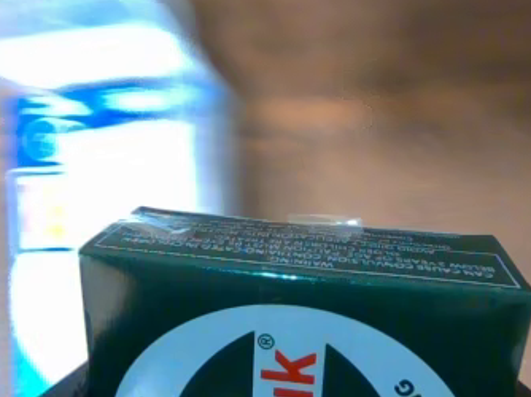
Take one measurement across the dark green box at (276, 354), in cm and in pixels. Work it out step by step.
Actual size ≈ 5.7 cm
Endpoints: (89, 354), (522, 354)
Size in the image = 522 - 89 = 433 px
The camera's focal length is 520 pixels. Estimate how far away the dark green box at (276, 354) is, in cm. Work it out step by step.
Depth = focal length × actual size / size in the image = 520 × 5.7 / 433 = 6.8 cm
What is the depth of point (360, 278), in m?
0.06
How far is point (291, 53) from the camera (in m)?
0.26
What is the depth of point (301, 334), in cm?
6.5
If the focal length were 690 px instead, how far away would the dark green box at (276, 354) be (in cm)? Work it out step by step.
Depth = focal length × actual size / size in the image = 690 × 5.7 / 433 = 9.1 cm
